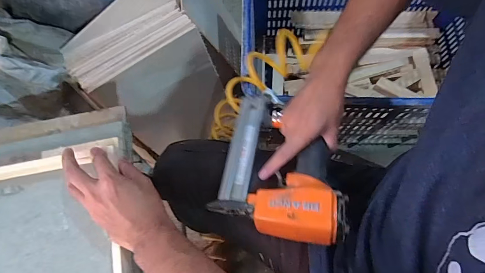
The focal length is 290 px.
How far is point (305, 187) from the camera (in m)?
0.392
